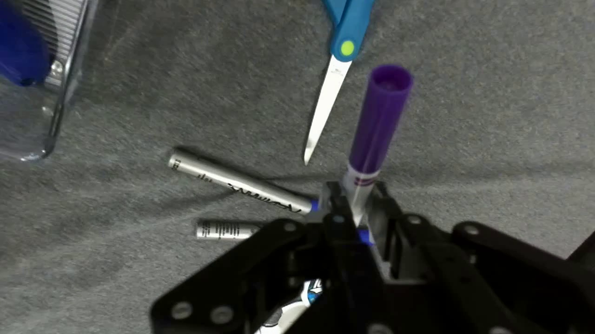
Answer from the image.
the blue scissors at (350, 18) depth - 9 inches
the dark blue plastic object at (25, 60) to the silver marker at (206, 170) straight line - 5 inches
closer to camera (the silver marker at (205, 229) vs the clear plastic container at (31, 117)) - the clear plastic container
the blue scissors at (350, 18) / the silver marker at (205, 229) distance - 8 inches
